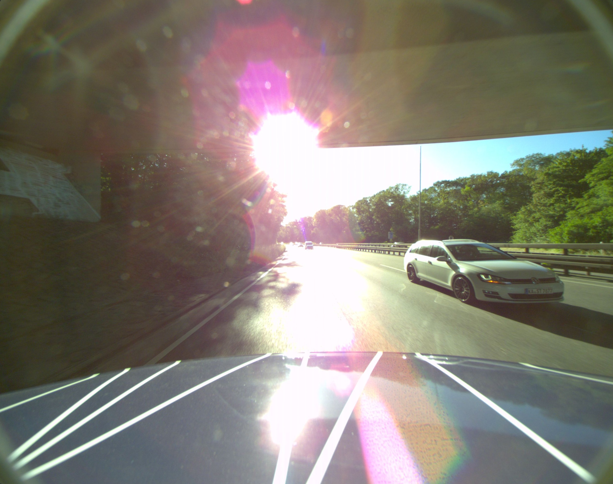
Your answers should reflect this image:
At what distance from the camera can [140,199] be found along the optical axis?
13716 millimetres

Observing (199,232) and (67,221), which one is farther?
(199,232)

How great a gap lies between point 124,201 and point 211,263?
6578 millimetres

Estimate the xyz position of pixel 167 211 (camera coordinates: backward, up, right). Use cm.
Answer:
(-1371, 211, -892)

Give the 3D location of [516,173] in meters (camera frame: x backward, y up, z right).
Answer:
(-76.48, 25.20, 74.18)

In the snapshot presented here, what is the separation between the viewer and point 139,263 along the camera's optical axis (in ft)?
30.6

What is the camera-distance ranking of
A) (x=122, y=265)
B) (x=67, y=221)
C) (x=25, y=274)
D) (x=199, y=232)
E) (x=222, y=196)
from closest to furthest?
(x=25, y=274)
(x=122, y=265)
(x=67, y=221)
(x=199, y=232)
(x=222, y=196)

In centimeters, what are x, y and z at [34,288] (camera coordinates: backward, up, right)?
(-541, -110, -688)

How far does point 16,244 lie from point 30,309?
3.14m

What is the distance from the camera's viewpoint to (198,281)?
934 centimetres

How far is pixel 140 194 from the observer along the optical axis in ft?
45.9

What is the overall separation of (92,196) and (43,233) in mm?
3935

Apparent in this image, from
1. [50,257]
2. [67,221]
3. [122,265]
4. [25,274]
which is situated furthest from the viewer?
[67,221]

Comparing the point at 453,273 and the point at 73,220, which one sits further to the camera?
the point at 73,220

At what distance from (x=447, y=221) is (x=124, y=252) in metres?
89.6

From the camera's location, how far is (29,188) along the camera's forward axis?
8215 millimetres

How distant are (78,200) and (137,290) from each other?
6398mm

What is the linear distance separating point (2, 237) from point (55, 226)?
203 cm

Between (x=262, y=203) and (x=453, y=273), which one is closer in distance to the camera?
(x=453, y=273)

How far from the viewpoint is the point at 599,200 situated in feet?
83.7

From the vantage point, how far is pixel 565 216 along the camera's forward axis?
30649 millimetres

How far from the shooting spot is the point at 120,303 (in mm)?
6469

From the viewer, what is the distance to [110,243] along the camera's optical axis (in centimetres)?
940
